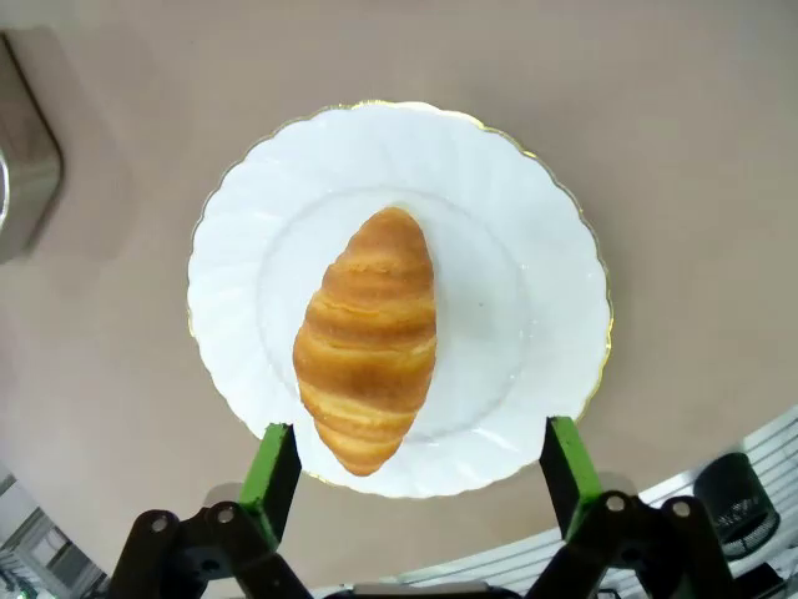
What gripper opening do I need for the bread at x=368, y=336? Tell me briefly.
Answer:
0.064 m, roughly.
Not the pixel distance, the real one: how far is the bread at x=368, y=336 from the plate at x=524, y=313? Tell me briefly.
Answer:
It's about 0.076 m.
I'd like the distance from the camera to the plate at x=524, y=313. Tell me briefly.
Answer:
About 0.211 m from the camera.
